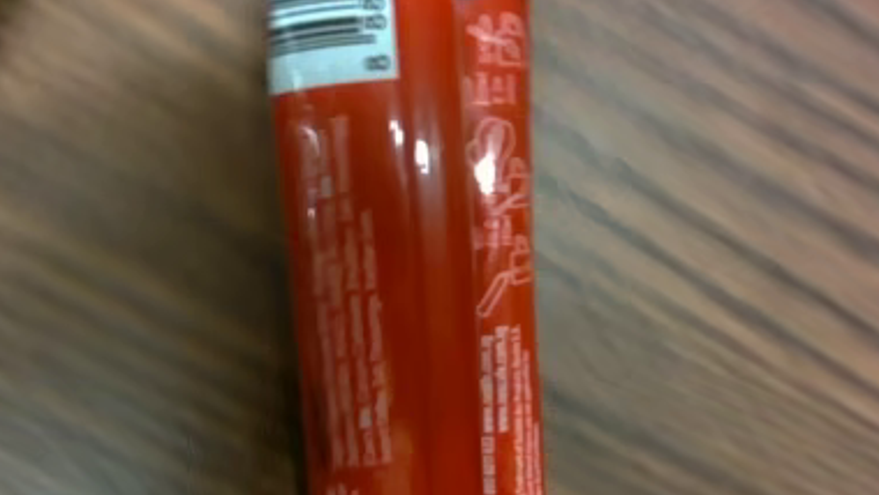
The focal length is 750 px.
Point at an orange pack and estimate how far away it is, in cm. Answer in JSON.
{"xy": [399, 84], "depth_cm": 8.2}
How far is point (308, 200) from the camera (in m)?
0.09
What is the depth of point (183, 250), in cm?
9.3
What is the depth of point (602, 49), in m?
0.09
